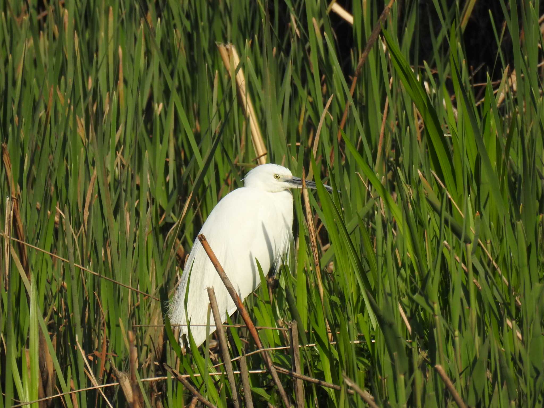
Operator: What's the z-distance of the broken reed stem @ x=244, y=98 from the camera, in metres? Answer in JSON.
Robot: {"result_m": 1.76}
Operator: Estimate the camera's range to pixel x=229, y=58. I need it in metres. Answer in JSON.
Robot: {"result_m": 1.75}
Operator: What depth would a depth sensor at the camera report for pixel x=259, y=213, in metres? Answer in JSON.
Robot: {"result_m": 1.84}
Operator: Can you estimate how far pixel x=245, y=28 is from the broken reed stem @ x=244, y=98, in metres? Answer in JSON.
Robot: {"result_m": 0.16}
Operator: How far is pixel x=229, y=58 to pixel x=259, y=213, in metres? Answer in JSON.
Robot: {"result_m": 0.33}
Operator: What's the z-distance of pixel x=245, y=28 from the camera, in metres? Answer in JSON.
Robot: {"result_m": 1.81}
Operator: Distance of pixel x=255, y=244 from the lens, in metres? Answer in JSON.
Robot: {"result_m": 1.88}
